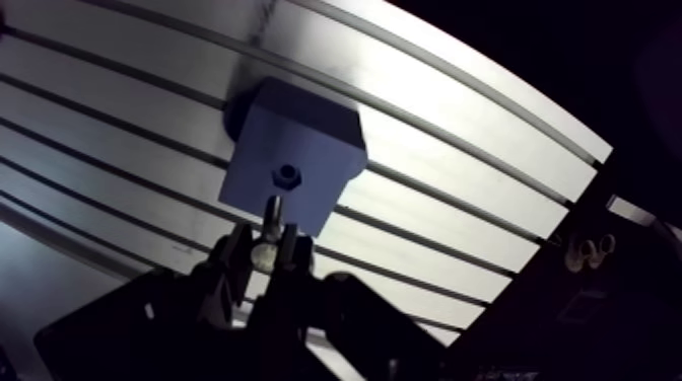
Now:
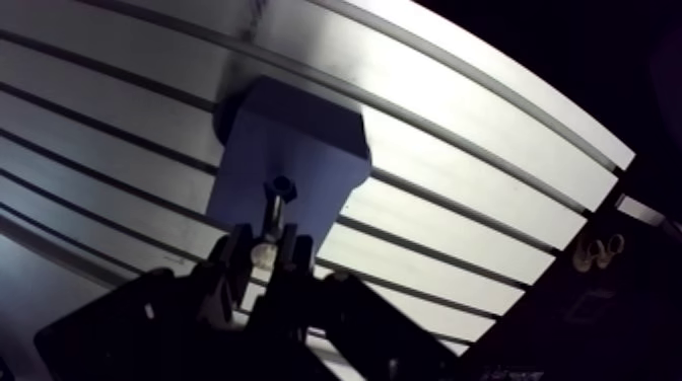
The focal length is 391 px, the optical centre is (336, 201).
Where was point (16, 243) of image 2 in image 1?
[26, 236]
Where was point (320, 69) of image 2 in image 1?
[321, 71]
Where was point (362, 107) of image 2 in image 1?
[359, 105]
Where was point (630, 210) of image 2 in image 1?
[620, 210]
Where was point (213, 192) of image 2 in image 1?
[224, 184]
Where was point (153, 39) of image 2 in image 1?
[168, 41]
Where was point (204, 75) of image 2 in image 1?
[215, 75]
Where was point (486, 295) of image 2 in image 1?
[476, 283]
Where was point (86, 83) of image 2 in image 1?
[103, 82]
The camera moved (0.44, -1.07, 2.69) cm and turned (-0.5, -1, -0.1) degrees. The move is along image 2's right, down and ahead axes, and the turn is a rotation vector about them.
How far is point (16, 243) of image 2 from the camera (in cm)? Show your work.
Same point in image 1: (26, 236)
Lens distortion: too large to triangulate
Depth ≈ 32.9 cm
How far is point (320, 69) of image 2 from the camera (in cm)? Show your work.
Same point in image 1: (321, 71)
Lens distortion: small
With the camera's turn undone = (321, 71) rotated by (0.5, 1, 0.1) degrees = (328, 67)
Disparity in x = 328 - 320 = 8 px, too small to triangulate
Depth ≈ 24.8 cm
